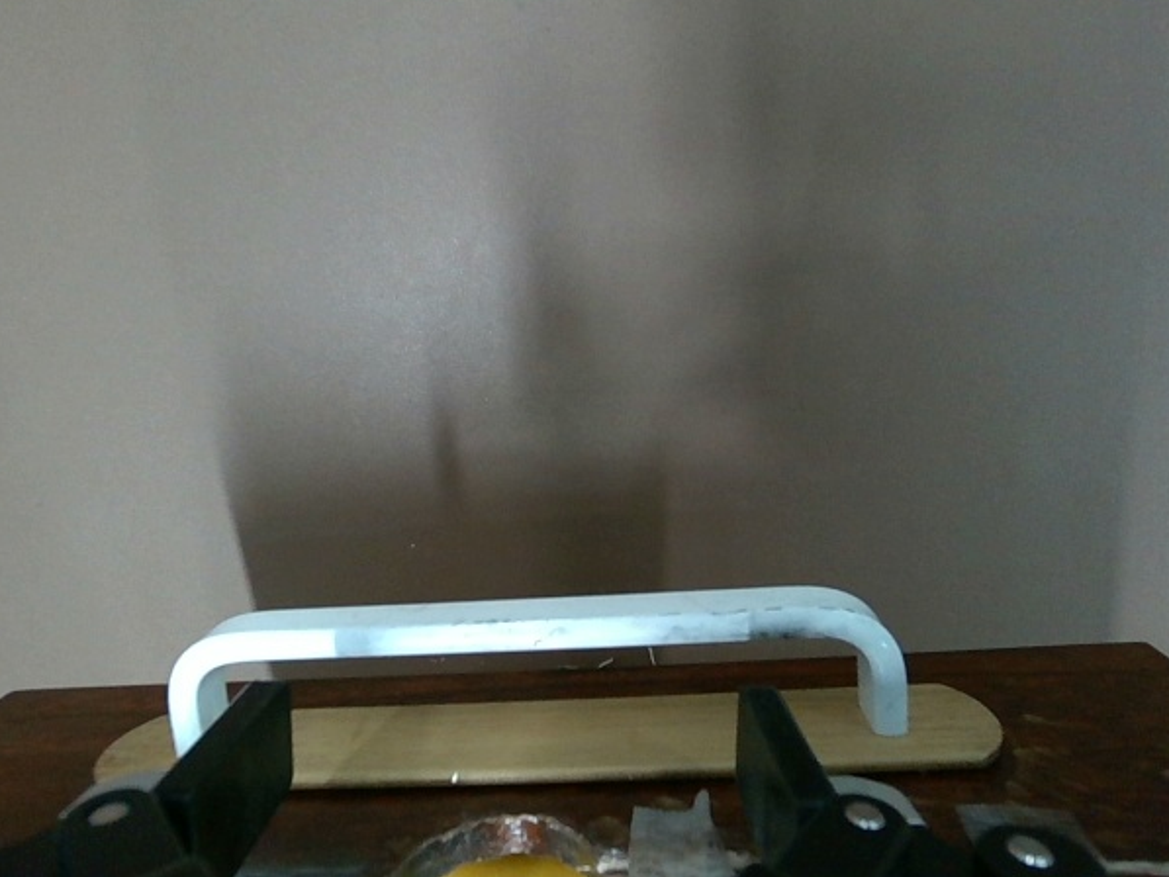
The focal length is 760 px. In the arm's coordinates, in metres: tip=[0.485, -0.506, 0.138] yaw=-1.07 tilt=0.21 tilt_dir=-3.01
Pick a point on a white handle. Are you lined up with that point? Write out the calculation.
White handle: pixel (537, 627)
Spot straight below the gripper: (565, 470)
Offset right in the picture: about 0.004 m
Offset up in the picture: about 0.015 m, ignoring height (the point only appears below the landing spot because of the viewpoint)
Picture right, in the arm's axes = (cos(yaw), sin(yaw)) = (cos(-1.07), sin(-1.07)) = (0.480, -0.877)
Picture up, in the arm's axes = (-sin(yaw), cos(yaw)) = (0.877, 0.480)
Move = offset right * picture right + offset up * picture up = 0.004 * (0.480, -0.877) + 0.015 * (0.877, 0.480) = (0.015, 0.004) m
New position = tip + move = (0.485, -0.506) + (0.015, 0.004) = (0.500, -0.502) m
Distance to move = sqrt(0.015^2 + 0.004^2) = 0.016 m
Lined up (within 0.02 m)? 0.016 < 0.02, so yes
